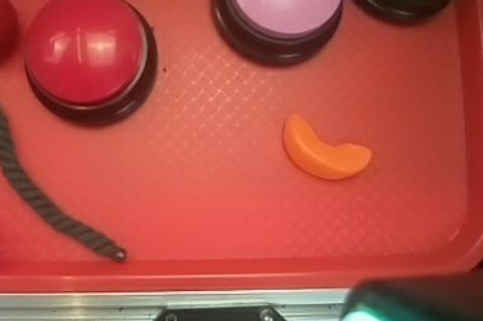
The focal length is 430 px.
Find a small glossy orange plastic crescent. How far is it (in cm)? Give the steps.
Pixel: (323, 151)
Edges: (283, 135), (360, 171)
Apparent size = √((360 − 283)² + (171 − 135)²) = 85 px
Real size ≈ 5.5 cm
Depth = focal length × real size / apparent size = 430 × 5.5 / 85 = 27.8 cm
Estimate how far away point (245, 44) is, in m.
0.279
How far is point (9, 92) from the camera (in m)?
0.291
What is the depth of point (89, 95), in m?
0.257
